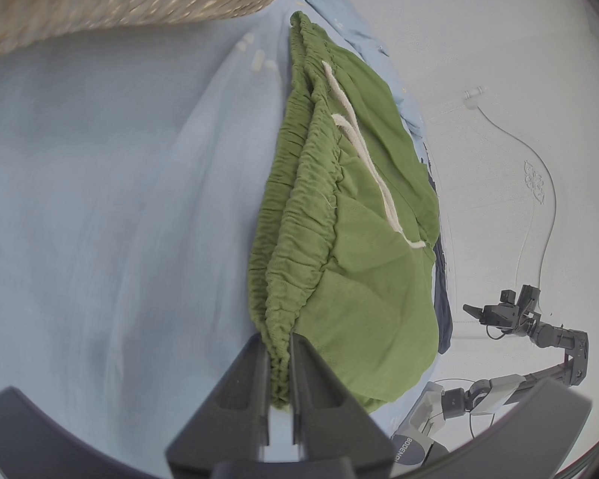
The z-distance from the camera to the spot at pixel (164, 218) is 6.4 centimetres.
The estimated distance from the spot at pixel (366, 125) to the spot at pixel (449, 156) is 117.1 centimetres.
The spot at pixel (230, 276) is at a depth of 8.3 centimetres.
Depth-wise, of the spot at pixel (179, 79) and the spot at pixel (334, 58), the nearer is the spot at pixel (179, 79).
